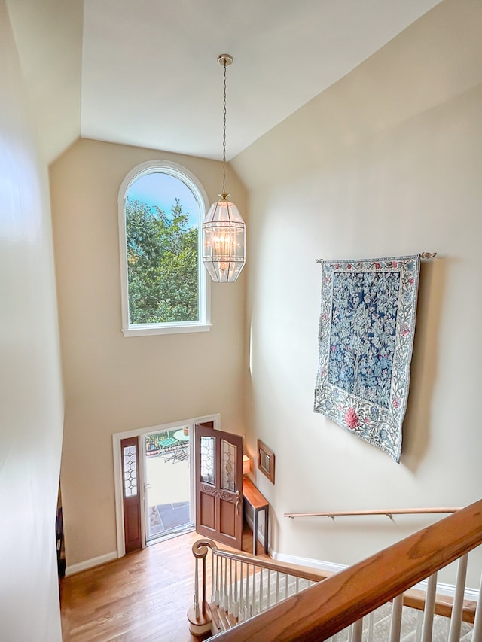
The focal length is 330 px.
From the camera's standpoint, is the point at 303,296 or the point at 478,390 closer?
the point at 478,390

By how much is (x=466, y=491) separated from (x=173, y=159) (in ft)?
15.1

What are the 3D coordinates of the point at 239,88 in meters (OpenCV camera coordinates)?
(-0.01, -1.94, 2.79)

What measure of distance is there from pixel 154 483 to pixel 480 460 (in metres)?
5.36

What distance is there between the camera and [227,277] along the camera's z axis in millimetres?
2609

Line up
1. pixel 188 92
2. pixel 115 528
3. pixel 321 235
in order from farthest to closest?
pixel 115 528 → pixel 321 235 → pixel 188 92

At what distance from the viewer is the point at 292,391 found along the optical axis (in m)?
4.00

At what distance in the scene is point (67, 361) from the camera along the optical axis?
4.09 metres

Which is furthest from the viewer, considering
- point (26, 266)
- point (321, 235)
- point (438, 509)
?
point (321, 235)

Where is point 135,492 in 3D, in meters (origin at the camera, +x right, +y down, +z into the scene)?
(-1.52, 2.46, 4.80)

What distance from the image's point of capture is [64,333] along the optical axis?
4.02 m

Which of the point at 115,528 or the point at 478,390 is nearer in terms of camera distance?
the point at 478,390

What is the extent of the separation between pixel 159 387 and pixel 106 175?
9.25 feet

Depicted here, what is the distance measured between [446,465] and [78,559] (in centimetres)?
465

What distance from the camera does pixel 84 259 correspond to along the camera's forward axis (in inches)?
160

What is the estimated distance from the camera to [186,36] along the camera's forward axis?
218 cm

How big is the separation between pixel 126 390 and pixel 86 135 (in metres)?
3.13

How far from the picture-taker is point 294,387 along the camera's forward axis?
396cm

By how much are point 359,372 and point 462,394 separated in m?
0.84

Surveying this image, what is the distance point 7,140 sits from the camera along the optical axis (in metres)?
1.49

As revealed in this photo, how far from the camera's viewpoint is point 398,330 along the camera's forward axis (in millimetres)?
2533

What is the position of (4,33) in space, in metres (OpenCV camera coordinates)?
(-0.99, -1.21, 1.40)
